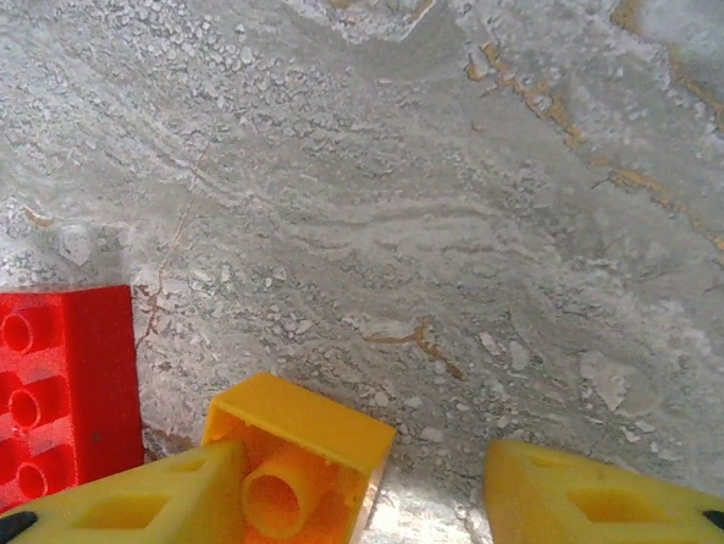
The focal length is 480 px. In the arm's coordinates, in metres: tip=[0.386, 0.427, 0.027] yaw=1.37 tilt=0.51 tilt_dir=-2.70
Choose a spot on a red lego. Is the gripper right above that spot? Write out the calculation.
Red lego: at (55, 388)
Going straight down, the gripper lands at: (370, 462)
Gap right in the image ≈ -0.067 m
Gap up in the image ≈ 0.013 m
Image right, in the arm's axes = (cos(yaw), sin(yaw)) = (cos(1.37), sin(1.37)) = (0.199, 0.980)
Image up, in the arm's axes = (-sin(yaw), cos(yaw)) = (-0.980, 0.199)
Move = gap right · image right + gap up · image up = -0.067 · (0.199, 0.980) + 0.013 · (-0.980, 0.199) = (-0.026, -0.063) m
Target = tip + move = (0.386, 0.427) + (-0.026, -0.063) = (0.360, 0.364) m
Distance to move = √((-0.026)² + (-0.063)²) = 0.068 m
Lined up (within 0.02 m)? 0.068 ≥ 0.02, so no
